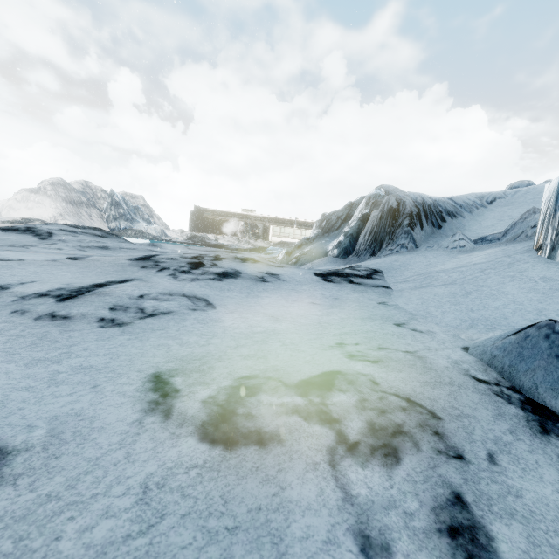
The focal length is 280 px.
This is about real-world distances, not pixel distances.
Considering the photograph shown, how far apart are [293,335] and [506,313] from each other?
8.97 ft

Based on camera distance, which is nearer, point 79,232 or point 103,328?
point 103,328

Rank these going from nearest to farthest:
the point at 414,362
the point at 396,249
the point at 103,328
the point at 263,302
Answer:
the point at 414,362 < the point at 103,328 < the point at 263,302 < the point at 396,249

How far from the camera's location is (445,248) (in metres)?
8.14

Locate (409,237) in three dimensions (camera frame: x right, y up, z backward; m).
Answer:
(4.14, 1.35, -8.92)

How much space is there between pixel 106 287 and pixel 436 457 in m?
3.58

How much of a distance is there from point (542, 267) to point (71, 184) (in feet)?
141

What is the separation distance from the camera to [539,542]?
2.94 ft

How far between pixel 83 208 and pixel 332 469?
3857cm

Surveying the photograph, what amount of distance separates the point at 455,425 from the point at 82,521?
158 cm

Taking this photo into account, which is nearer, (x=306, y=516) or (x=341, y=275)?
(x=306, y=516)

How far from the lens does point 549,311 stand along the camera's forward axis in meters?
3.20

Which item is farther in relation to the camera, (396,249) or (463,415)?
(396,249)

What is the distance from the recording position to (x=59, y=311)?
98.4 inches

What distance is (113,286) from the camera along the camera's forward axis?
3484mm

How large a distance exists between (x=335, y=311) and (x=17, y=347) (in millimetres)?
3185

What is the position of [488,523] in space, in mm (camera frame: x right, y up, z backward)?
(690, -806, -922)

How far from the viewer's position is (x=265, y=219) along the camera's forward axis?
48.3m

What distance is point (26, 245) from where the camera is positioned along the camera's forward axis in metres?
7.67

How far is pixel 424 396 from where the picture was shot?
162 cm

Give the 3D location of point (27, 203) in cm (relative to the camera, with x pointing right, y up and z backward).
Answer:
(-2378, 721, -2638)

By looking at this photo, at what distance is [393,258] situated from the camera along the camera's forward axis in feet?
26.9

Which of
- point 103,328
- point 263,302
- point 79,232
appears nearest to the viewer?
point 103,328
